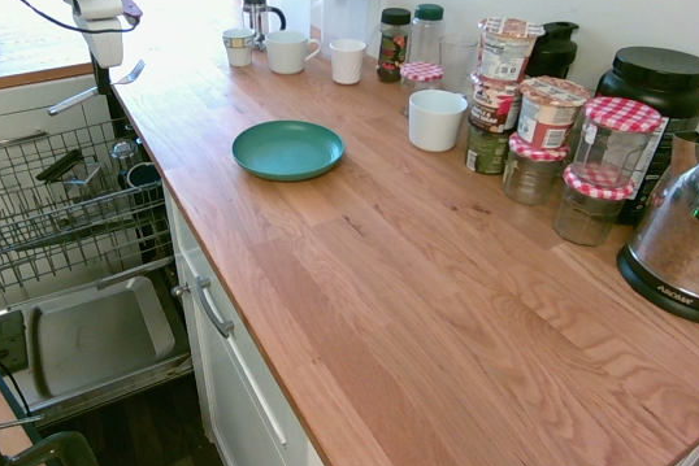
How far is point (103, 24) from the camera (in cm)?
78.4
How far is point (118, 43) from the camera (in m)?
0.802
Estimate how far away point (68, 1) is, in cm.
79.3
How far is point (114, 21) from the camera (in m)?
0.793
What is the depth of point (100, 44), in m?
0.789
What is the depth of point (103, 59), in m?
0.802
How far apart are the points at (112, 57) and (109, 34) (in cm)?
3.8
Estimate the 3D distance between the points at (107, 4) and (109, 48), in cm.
6.7
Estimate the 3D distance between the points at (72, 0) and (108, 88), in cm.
18.9
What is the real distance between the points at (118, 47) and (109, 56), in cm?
2.1
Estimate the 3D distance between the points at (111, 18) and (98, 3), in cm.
2.8
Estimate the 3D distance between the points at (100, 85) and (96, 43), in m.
0.149
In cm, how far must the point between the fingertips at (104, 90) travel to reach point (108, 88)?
1.3
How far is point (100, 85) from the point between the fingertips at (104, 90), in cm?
2.3
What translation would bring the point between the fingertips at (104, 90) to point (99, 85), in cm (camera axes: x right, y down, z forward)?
0.0, -0.5, -2.4
